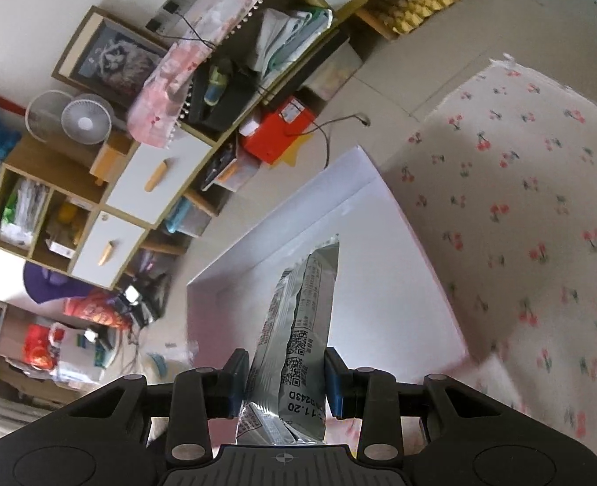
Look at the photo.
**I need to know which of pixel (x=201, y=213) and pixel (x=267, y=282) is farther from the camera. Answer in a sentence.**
Pixel (x=201, y=213) sits farther back.

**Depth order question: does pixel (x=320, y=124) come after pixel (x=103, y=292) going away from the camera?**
no

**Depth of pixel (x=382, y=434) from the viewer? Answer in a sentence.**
The camera is 5.9 cm from pixel (x=382, y=434).

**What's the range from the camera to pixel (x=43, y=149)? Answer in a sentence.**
I'd estimate 84.0 cm.

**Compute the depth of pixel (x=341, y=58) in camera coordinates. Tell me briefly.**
87.3 cm or so.

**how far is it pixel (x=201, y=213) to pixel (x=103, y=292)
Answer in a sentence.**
It's about 62.0 cm.

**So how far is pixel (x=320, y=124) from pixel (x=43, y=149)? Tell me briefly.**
About 93.0 cm apart.

